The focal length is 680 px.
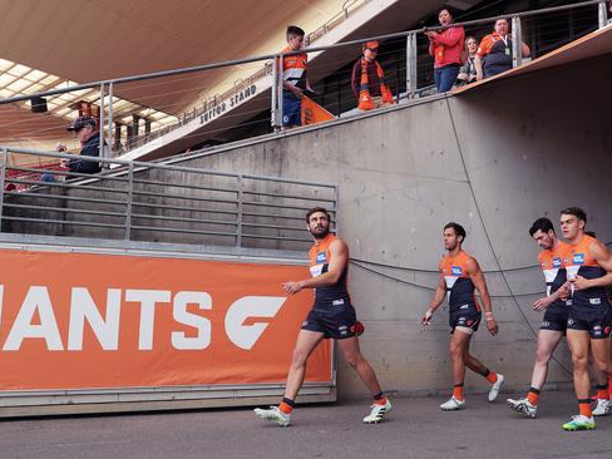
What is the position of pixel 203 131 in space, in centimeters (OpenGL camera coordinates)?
(-369, 357, -2472)

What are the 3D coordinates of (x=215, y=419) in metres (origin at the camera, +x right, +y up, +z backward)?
(-0.84, -1.76, -6.32)

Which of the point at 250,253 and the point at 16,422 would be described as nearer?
the point at 16,422

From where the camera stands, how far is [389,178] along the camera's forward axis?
8.49 metres

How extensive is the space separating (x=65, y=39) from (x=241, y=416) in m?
23.4

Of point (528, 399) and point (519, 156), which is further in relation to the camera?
point (519, 156)

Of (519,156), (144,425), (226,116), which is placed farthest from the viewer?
(226,116)

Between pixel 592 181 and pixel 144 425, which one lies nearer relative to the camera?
pixel 144 425

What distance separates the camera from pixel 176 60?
27.0 m

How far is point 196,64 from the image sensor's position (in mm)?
26739

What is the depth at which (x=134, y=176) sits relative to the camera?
7681mm

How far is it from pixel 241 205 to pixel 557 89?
5132 millimetres

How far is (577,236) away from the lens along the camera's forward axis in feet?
19.6

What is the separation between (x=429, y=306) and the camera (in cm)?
829

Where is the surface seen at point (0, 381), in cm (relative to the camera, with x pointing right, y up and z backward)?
(-268, -134, -609)

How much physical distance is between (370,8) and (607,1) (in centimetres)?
995

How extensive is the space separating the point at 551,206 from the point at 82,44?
2201 cm

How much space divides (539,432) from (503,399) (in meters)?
2.52

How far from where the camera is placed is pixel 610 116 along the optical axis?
10.1 meters

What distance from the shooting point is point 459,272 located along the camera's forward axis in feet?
24.5

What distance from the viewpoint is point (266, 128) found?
20846 millimetres

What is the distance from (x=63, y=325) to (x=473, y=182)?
210 inches

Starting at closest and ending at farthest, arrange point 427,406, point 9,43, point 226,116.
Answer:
point 427,406, point 226,116, point 9,43
